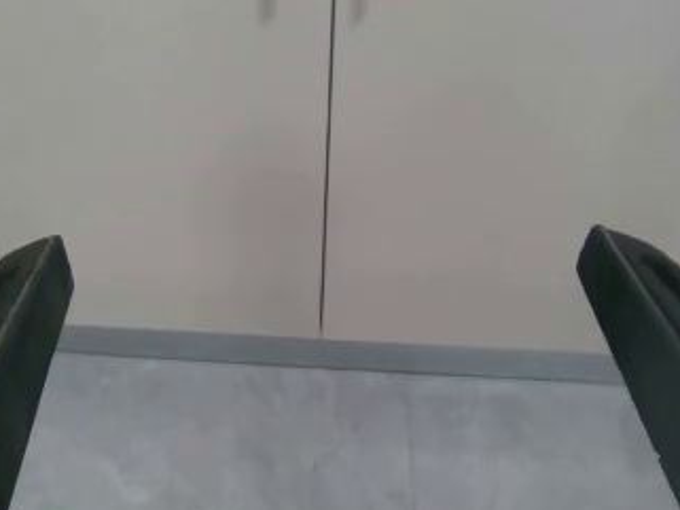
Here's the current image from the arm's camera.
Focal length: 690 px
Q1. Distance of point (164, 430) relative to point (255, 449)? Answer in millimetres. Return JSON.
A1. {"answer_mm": 121}

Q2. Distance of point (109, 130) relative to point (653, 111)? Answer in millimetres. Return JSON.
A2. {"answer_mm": 518}

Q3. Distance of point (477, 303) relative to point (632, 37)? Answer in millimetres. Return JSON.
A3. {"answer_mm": 329}

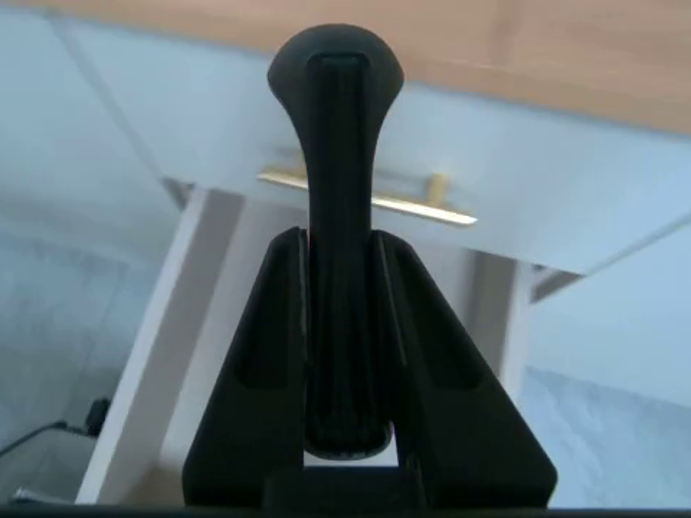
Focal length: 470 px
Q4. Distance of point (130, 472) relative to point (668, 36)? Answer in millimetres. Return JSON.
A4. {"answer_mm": 553}

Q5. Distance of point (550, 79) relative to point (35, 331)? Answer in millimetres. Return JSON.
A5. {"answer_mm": 1033}

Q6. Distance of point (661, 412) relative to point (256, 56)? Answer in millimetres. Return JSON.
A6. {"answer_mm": 977}

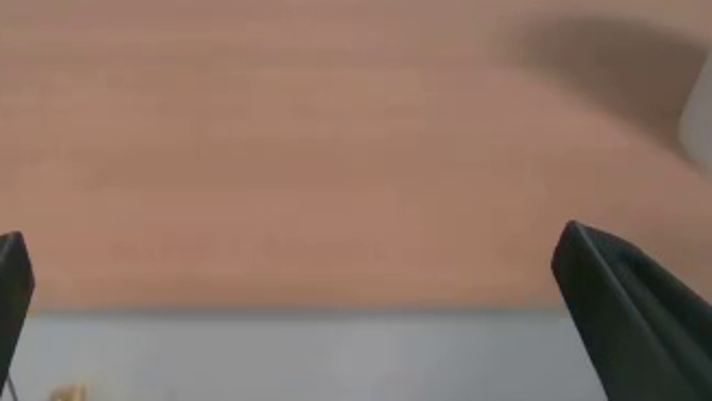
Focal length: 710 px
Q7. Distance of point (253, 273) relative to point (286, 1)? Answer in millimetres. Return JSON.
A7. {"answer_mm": 378}

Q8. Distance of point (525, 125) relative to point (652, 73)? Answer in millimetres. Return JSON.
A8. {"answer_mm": 144}

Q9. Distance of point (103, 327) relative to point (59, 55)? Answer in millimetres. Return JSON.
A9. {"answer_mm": 253}

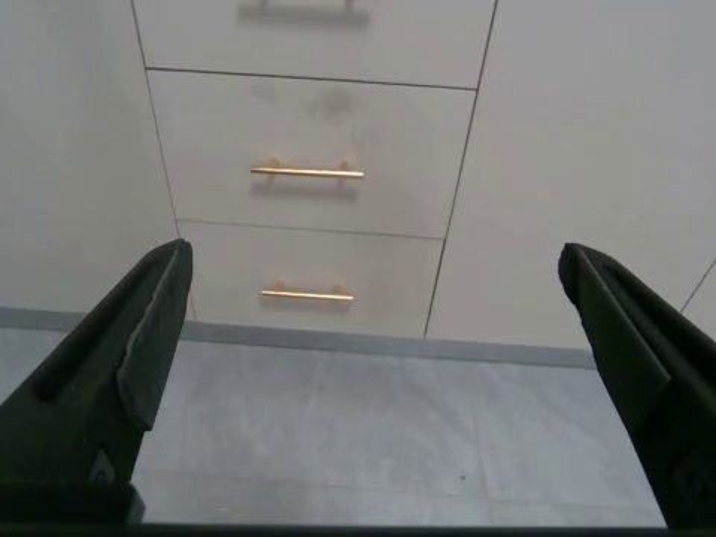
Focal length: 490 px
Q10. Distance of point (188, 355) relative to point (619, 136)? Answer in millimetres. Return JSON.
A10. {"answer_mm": 768}

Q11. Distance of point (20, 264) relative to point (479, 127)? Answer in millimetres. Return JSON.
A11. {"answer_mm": 759}

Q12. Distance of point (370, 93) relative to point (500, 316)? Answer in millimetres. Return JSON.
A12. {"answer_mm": 470}

